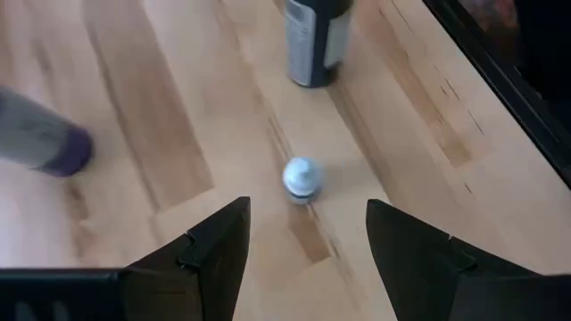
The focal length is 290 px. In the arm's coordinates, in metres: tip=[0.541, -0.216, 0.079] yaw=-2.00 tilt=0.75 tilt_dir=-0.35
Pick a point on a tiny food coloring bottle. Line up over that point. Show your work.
Tiny food coloring bottle: at (300, 178)
Spot straight below the gripper: (313, 236)
Gap right in the image ≈ -0.006 m
Gap up in the image ≈ 0.017 m
Image right, in the arm's axes = (cos(yaw), sin(yaw)) = (cos(-2.00), sin(-2.00)) = (-0.416, -0.909)
Image up, in the arm's axes = (-sin(yaw), cos(yaw)) = (0.909, -0.416)
Move = gap right * image right + gap up * image up = -0.006 * (-0.416, -0.909) + 0.017 * (0.909, -0.416) = (0.018, -0.002) m
Target = tip + move = (0.541, -0.216) + (0.018, -0.002) = (0.559, -0.218) m
Length of the move = sqrt(0.018^2 + (-0.002)^2) = 0.018 m
Lined up already (within 0.02 m)? 0.018 < 0.02, so yes
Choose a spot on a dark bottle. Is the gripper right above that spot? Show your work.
Dark bottle: at (318, 40)
Spot straight below the gripper: (313, 236)
Gap right in the image ≈ 0.004 m
Gap up in the image ≈ 0.087 m
Image right, in the arm's axes = (cos(yaw), sin(yaw)) = (cos(-2.00), sin(-2.00)) = (-0.416, -0.909)
Image up, in the arm's axes = (-sin(yaw), cos(yaw)) = (0.909, -0.416)
Move = gap right * image right + gap up * image up = 0.004 * (-0.416, -0.909) + 0.087 * (0.909, -0.416) = (0.077, -0.040) m
Target = tip + move = (0.541, -0.216) + (0.077, -0.040) = (0.618, -0.256) m
Length of the move = sqrt(0.077^2 + (-0.040)^2) = 0.087 m
Lined up (within 0.02 m)? 0.087 >= 0.02, so no
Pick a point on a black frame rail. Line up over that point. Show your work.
Black frame rail: at (500, 80)
Spot straight below the gripper: (313, 236)
Gap right in the image ≈ 0.122 m
Gap up in the image ≈ 0.094 m
Image right, in the arm's axes = (cos(yaw), sin(yaw)) = (cos(-2.00), sin(-2.00)) = (-0.416, -0.909)
Image up, in the arm's axes = (-sin(yaw), cos(yaw)) = (0.909, -0.416)
Move = gap right * image right + gap up * image up = 0.122 * (-0.416, -0.909) + 0.094 * (0.909, -0.416) = (0.035, -0.150) m
Target = tip + move = (0.541, -0.216) + (0.035, -0.150) = (0.576, -0.366) m
Length of the move = sqrt(0.035^2 + (-0.150)^2) = 0.154 m
Lined up already (within 0.02 m)? 0.154 >= 0.02, so no
